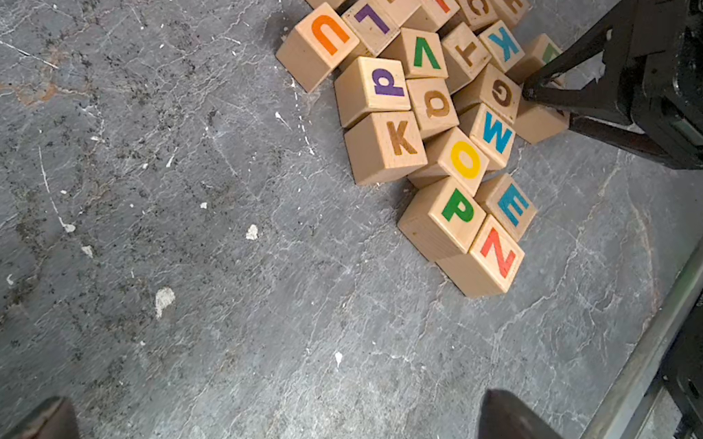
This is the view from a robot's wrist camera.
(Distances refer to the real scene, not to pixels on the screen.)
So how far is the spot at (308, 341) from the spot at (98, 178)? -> 12.3 cm
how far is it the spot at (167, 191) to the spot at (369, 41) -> 13.7 cm
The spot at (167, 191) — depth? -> 20.9 cm
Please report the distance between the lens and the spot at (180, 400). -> 19.5 cm
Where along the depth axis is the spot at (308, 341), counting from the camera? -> 23.2 cm
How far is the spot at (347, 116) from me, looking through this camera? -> 26.4 cm
